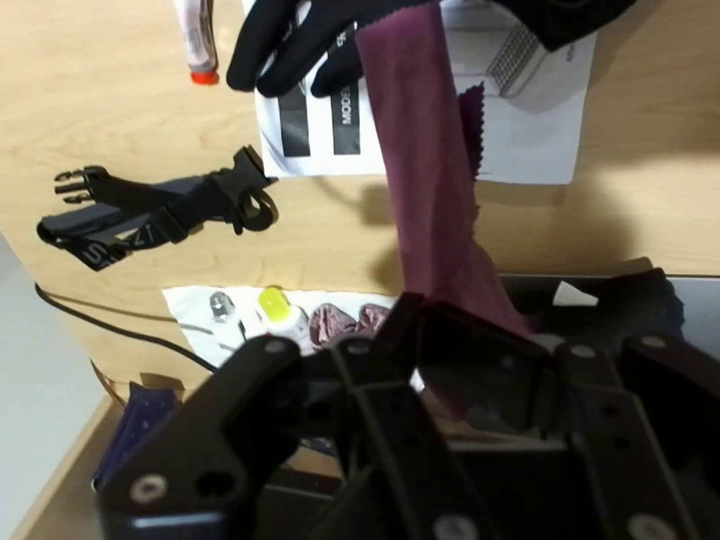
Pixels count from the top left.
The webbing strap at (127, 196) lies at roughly 45.0cm from the camera.
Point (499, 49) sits 32.1cm from the camera.
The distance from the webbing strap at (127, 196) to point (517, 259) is 32.0cm.
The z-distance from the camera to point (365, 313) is 49.3cm.
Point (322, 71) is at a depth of 35.2cm.
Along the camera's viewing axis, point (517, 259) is 42.9cm out.
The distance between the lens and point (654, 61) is 32.0cm.
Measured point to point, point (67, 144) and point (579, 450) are 47.6cm apart.
